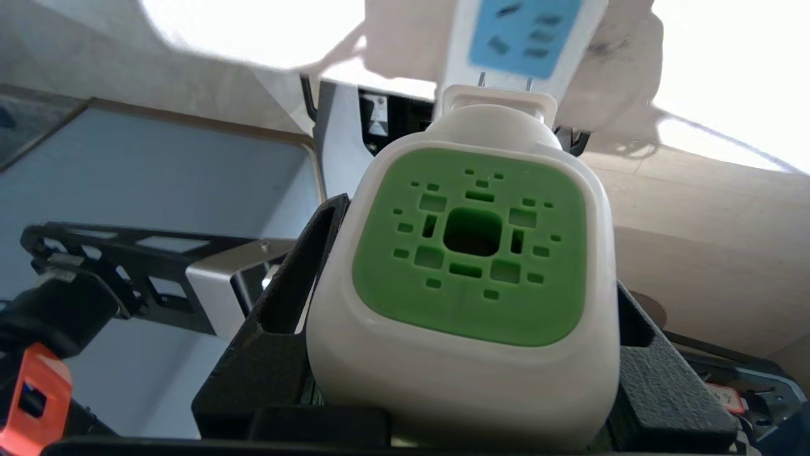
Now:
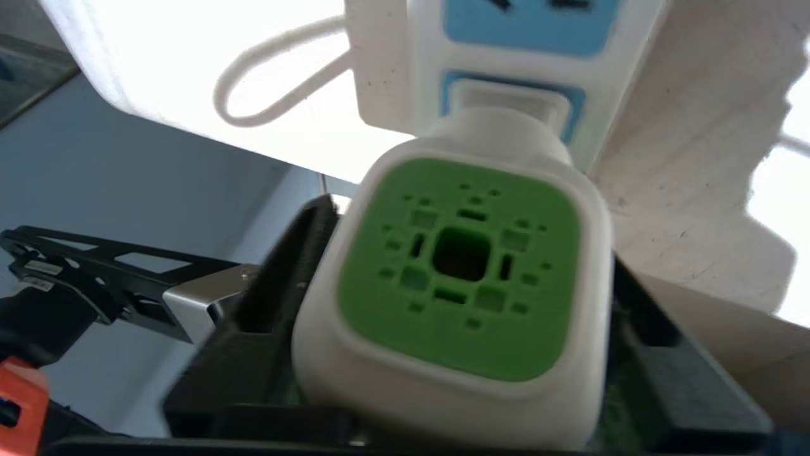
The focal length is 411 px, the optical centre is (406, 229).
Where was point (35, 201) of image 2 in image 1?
hidden
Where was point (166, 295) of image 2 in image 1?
[188, 271]
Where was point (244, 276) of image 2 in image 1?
[264, 247]
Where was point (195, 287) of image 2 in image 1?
[216, 261]
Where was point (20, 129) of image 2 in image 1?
[24, 169]
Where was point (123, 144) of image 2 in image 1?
[125, 175]
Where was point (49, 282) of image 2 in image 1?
[72, 273]
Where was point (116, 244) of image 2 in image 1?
[135, 232]
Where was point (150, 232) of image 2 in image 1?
hidden
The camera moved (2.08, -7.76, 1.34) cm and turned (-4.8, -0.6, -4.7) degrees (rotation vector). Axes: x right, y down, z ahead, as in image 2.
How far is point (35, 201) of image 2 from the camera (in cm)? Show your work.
Match in image 1: hidden, so can't triangulate
Depth ~ 103.9 cm
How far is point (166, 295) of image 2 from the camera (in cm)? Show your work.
Match in image 1: (188, 271)
Lens distortion: small
With the camera's turn undone = (188, 271) rotated by (4.8, 0.6, 4.7) degrees = (193, 219)
Disparity in y = 219 - 295 = -76 px
Pixels from centre = 219 - 229 = -10 px
Depth = (focal length * move down - pixels from centre * move ahead) / disparity = (411 * (-7.76) - (-10) * 1.34) / (-76) = (-3189.36 - (-13.4)) / (-76) = -3175.96 / (-76) = 41.8 cm
